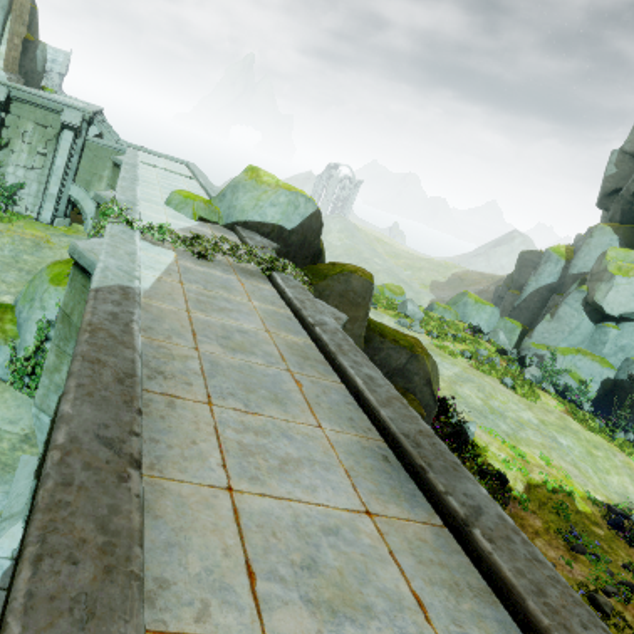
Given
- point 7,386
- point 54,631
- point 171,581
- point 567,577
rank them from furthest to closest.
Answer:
1. point 567,577
2. point 7,386
3. point 171,581
4. point 54,631

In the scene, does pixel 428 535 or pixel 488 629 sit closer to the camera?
pixel 488 629

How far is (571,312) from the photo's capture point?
36.4 m

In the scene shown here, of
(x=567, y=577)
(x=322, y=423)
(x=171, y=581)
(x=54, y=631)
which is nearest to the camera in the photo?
(x=54, y=631)

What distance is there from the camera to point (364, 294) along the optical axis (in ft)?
51.0

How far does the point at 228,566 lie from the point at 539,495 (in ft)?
63.1

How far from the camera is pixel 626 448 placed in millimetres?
29556

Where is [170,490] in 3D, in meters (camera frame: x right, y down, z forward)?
(-1.16, 1.31, 4.20)

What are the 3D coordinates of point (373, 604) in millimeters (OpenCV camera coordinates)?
(338, 1945, 4084)

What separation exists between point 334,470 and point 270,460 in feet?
2.23

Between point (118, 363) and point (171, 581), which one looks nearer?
point (171, 581)

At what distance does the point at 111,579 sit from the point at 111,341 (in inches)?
117

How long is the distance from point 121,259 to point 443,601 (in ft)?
20.6

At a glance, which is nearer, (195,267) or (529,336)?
(195,267)

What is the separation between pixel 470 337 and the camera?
36573 mm

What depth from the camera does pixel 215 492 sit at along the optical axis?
442cm

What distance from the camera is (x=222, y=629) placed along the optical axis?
3.34 m

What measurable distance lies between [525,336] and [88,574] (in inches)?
1516

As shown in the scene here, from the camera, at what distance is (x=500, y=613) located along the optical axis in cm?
462

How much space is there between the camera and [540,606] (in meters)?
4.50

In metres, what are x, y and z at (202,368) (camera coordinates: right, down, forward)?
(-1.40, 0.58, 6.35)

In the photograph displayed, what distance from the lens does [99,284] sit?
686 cm

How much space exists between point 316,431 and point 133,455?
246cm
